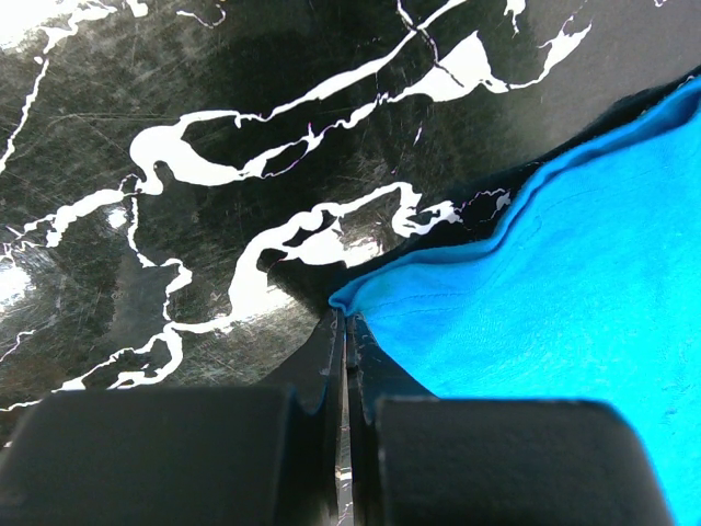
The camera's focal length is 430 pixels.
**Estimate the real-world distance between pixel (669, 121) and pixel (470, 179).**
About 6.4 cm.

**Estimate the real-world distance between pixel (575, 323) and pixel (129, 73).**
About 17.7 cm.

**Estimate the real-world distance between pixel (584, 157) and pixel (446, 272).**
About 5.6 cm.

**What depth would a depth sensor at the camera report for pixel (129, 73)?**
About 9.5 cm.

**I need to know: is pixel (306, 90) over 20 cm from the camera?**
Nope.

